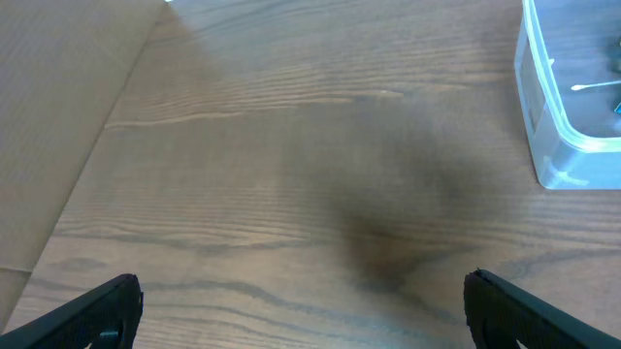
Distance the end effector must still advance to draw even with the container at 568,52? 0.290m
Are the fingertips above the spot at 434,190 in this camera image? no
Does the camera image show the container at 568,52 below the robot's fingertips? no
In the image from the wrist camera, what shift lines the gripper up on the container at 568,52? right: 0.275m, up: 0.043m
